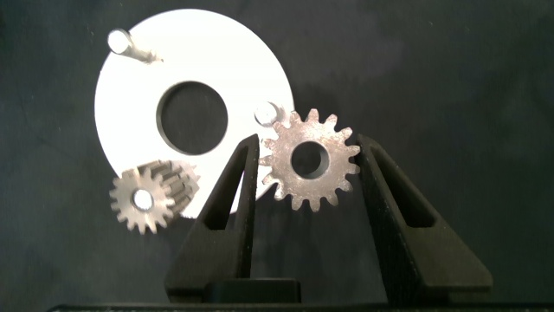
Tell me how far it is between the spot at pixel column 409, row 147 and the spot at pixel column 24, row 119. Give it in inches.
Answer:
10.9 inches
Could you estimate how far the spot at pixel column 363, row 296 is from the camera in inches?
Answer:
8.2 inches
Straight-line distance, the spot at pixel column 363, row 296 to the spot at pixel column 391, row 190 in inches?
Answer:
5.7 inches
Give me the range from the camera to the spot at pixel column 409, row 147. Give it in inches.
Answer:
7.4 inches
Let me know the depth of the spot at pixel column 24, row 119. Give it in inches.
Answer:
8.1 inches
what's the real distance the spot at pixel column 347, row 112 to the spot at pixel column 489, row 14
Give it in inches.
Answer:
4.0 inches
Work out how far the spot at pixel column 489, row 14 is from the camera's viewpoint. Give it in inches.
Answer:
6.7 inches
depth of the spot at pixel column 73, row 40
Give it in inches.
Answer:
7.6 inches
